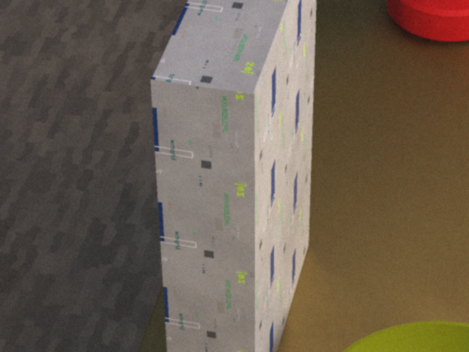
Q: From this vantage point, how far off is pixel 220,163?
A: Approximately 86.5 cm.
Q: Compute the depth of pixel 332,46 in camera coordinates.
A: Approximately 133.8 cm.
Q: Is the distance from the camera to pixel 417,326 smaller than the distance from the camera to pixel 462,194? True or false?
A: True.
